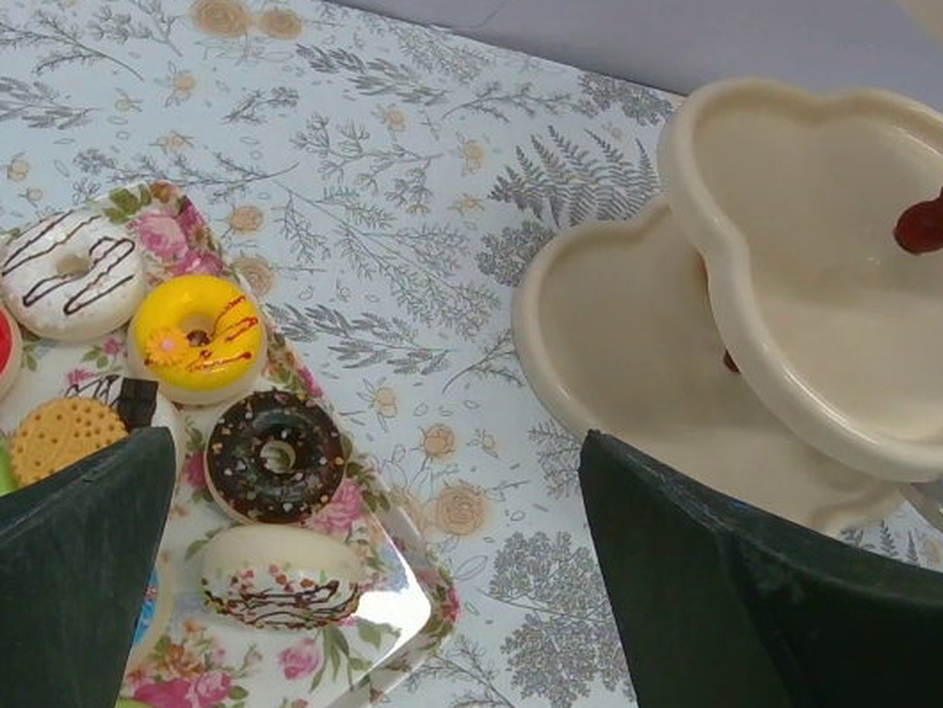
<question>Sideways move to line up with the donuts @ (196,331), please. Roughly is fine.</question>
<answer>For the donuts @ (196,331): 9 cm to the left.</answer>
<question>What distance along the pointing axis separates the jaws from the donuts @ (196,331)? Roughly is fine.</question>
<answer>I'd say 16 cm.</answer>
